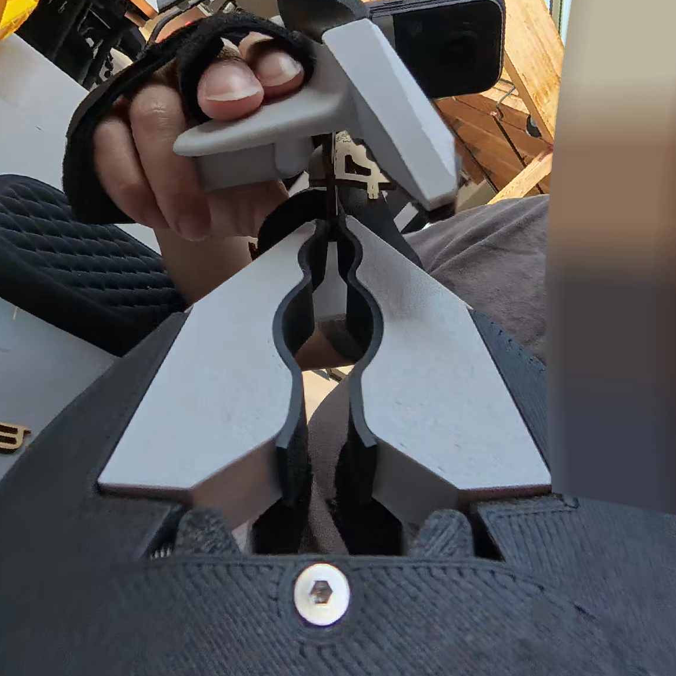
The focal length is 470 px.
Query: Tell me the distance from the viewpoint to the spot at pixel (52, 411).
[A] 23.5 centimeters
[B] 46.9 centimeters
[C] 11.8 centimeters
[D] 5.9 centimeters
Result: [A] 23.5 centimeters
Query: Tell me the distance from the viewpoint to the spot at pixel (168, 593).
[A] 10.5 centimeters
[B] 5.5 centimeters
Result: [B] 5.5 centimeters
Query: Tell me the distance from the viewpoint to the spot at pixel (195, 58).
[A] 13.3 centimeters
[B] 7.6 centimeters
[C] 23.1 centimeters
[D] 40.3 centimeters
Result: [A] 13.3 centimeters
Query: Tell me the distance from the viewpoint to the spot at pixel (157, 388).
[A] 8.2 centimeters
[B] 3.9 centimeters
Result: [A] 8.2 centimeters
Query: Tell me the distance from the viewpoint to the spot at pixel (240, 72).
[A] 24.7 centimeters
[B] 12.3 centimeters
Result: [B] 12.3 centimeters
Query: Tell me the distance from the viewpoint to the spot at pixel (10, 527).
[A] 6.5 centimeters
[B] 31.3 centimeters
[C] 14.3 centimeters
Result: [A] 6.5 centimeters
